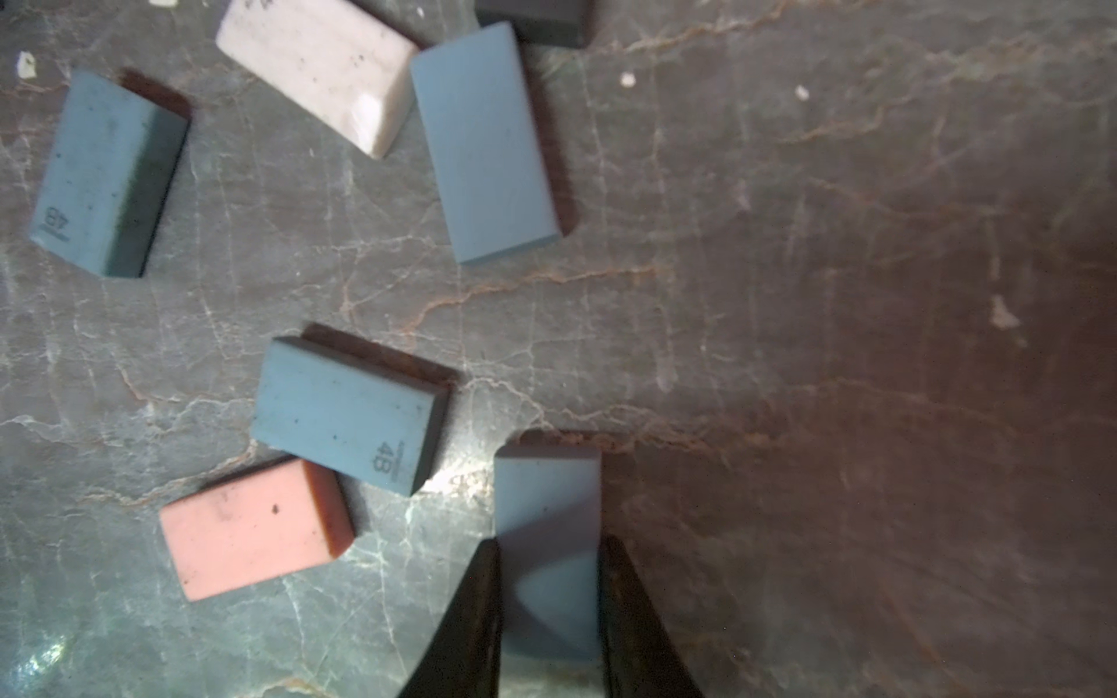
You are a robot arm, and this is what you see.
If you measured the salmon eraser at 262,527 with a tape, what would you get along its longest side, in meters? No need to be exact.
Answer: Approx. 0.05 m.
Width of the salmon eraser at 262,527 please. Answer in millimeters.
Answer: Approx. 25 mm.
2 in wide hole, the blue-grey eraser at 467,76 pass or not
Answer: Yes.
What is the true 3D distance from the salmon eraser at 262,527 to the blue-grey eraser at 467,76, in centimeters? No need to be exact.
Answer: Approx. 11 cm.
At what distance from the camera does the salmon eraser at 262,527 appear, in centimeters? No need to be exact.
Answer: Approx. 10 cm.
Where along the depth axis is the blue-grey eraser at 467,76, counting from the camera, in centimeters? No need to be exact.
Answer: Approx. 9 cm.
